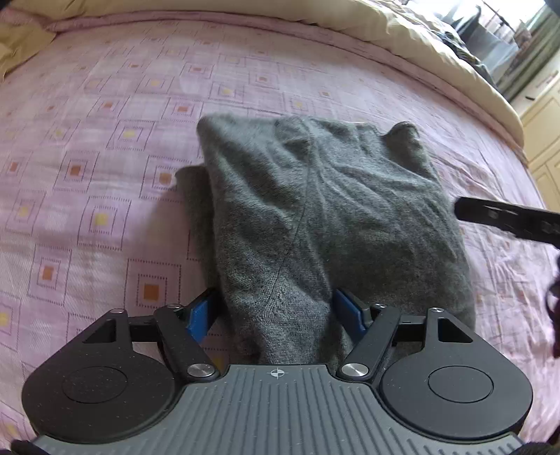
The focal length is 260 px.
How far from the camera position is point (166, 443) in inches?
1.42

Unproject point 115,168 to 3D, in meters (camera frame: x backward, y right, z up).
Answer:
(-0.171, -0.127, 0.052)

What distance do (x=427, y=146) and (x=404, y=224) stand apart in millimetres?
239

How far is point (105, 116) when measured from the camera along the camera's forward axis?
19.2 centimetres

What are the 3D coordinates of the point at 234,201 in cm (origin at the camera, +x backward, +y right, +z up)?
(-13.6, -2.3, 1.7)

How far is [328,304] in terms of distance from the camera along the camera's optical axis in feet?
0.442

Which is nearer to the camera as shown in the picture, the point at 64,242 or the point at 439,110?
the point at 64,242

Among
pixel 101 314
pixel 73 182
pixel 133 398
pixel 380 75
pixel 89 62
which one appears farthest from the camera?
pixel 380 75

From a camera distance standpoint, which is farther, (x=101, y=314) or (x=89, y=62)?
(x=89, y=62)

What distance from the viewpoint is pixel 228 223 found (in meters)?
0.134

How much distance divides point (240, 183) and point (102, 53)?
1.065 ft

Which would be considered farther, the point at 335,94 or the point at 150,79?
the point at 335,94

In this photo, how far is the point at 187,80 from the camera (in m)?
0.240

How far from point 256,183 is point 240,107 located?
0.141 metres

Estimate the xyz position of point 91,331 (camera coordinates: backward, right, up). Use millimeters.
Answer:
(-71, -67, -35)

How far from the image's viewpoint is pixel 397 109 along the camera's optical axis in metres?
0.343

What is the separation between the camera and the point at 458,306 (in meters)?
0.142

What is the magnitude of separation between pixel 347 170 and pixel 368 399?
6.00 inches

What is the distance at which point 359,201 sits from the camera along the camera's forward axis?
0.162 meters

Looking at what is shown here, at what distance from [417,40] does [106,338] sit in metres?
0.673

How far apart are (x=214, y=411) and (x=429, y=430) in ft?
0.159

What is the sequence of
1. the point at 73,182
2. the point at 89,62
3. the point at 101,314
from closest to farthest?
the point at 101,314, the point at 73,182, the point at 89,62

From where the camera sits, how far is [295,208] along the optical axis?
14.5 centimetres
